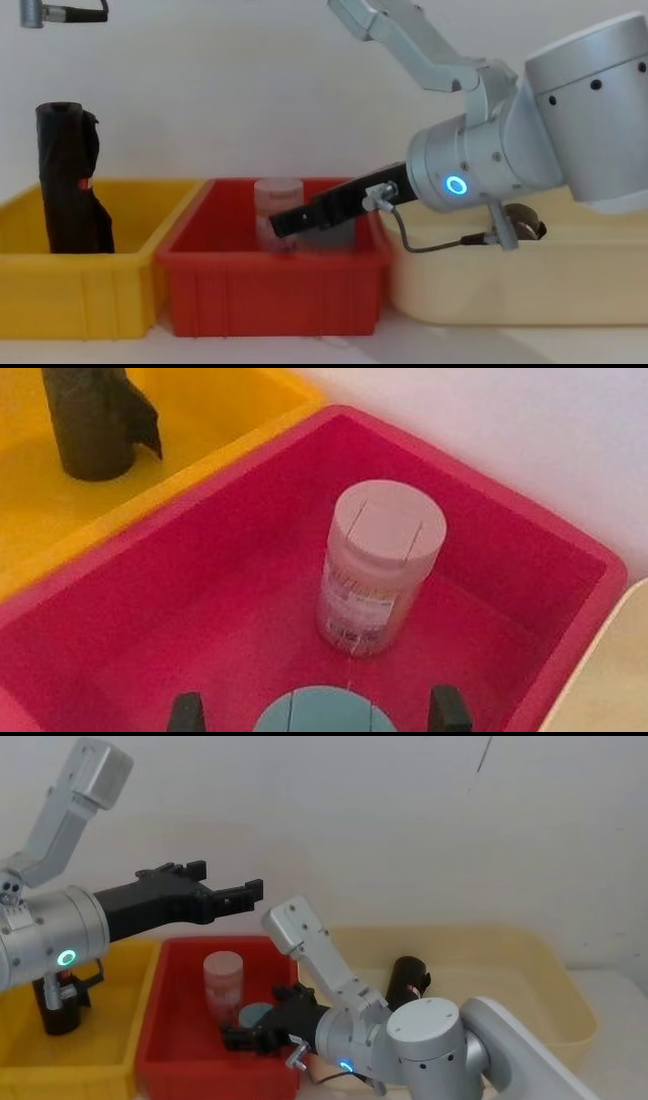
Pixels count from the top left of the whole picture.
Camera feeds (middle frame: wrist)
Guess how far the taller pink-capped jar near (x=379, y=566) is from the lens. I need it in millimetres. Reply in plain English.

Relative to the camera, the taller pink-capped jar near (x=379, y=566) sits at a depth of 227 mm.

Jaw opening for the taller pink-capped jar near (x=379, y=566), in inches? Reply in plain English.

Width-wise, the taller pink-capped jar near (x=379, y=566) comes in at 1.8 in.

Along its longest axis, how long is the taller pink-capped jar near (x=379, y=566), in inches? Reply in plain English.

The maximum extent of the taller pink-capped jar near (x=379, y=566) is roughly 3.5 in.

